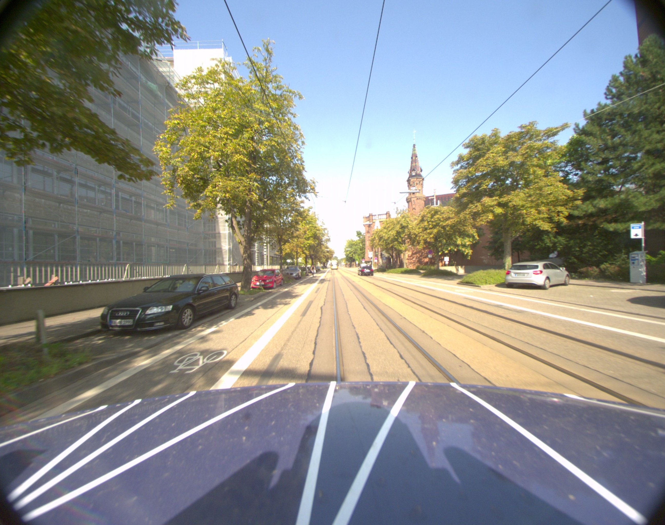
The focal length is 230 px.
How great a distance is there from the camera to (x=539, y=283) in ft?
38.2

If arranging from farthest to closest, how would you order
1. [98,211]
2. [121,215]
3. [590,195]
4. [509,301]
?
[121,215] > [98,211] > [590,195] > [509,301]

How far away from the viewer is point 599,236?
16875 mm

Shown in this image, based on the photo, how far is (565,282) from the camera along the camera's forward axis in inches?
512

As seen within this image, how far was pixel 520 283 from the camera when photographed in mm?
12233

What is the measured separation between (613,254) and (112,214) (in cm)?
3484

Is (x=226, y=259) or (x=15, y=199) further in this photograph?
(x=226, y=259)

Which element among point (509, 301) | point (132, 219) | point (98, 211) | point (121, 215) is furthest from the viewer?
point (132, 219)

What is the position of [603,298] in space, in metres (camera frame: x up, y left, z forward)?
(-1.36, -10.92, 9.46)

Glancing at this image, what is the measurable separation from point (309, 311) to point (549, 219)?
847 inches

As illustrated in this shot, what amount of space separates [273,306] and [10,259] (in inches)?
556

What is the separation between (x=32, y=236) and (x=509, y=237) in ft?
99.7

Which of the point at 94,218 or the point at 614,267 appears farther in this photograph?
the point at 94,218

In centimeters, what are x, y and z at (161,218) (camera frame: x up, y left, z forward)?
(442, 1645, 2229)

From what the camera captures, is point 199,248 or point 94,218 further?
point 199,248

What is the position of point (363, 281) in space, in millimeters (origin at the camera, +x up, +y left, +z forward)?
(-1563, -2857, 22725)

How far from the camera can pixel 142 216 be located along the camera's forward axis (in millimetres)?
20045

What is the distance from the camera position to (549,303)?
9116 mm

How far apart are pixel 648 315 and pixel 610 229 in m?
9.87

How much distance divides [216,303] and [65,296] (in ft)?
16.3

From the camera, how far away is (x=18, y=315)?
6.57m

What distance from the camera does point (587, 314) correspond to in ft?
23.7

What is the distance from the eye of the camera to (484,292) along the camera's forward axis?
42.8ft
